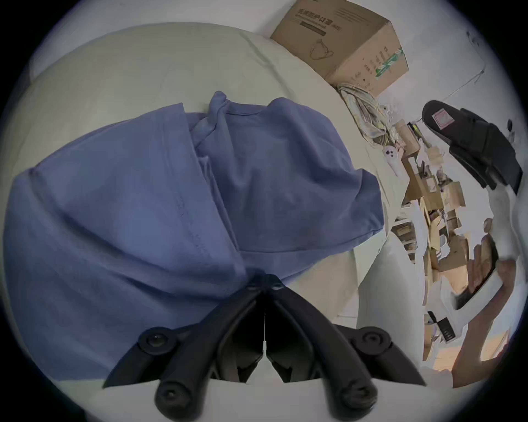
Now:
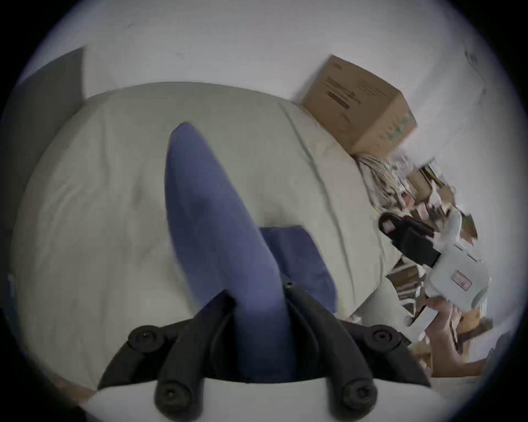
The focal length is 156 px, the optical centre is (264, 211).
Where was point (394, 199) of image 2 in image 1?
[386, 137]
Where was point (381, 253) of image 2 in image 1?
[383, 193]
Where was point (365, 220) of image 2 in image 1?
[356, 144]
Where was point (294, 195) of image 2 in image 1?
[230, 85]
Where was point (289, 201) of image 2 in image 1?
[218, 90]
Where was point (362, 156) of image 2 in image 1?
[344, 85]
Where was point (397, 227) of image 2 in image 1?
moved
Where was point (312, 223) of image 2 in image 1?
hidden
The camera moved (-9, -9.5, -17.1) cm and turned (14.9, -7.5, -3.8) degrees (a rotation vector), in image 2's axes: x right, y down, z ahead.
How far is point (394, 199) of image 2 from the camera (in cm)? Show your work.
Match in image 1: (386, 137)
Lens distortion: too large to triangulate
Depth by eye ≈ 64.9 cm
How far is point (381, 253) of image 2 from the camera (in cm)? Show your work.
Match in image 1: (383, 193)
Lens distortion: too large to triangulate
Depth by eye ≈ 42.4 cm
